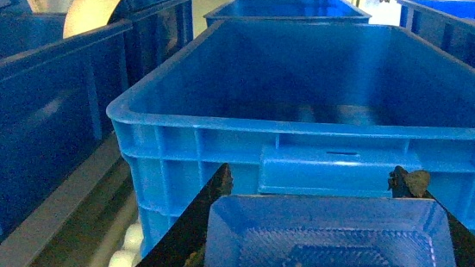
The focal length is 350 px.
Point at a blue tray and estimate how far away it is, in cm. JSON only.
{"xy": [274, 246], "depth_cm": 6.0}
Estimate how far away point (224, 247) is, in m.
0.060
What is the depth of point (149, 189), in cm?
25.2
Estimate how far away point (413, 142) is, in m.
0.226
